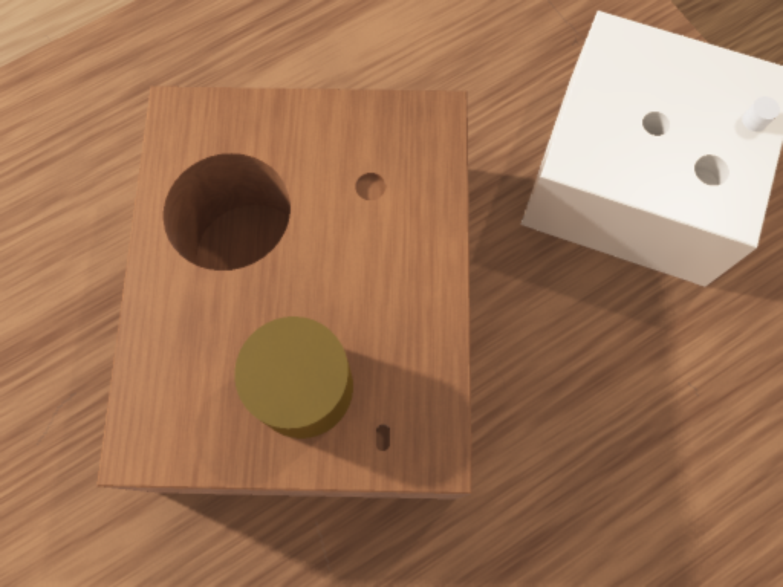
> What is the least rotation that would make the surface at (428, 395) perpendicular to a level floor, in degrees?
approx. 90 degrees
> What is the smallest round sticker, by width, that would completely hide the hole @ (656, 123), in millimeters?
approx. 10 mm
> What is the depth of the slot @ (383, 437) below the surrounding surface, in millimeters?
approx. 4 mm
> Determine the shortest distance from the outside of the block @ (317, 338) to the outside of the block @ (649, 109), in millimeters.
approx. 27 mm
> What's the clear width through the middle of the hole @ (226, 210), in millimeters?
approx. 42 mm
